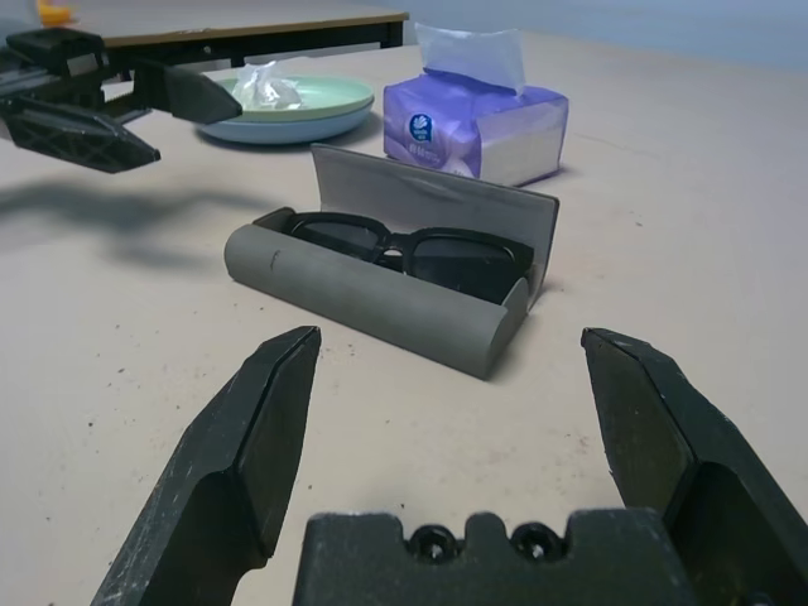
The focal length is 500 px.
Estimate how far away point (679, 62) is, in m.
0.939
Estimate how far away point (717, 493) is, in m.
0.076
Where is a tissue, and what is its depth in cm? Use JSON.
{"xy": [467, 119], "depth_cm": 36.4}
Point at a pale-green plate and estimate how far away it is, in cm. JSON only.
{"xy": [326, 95], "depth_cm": 55.9}
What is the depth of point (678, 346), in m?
0.236
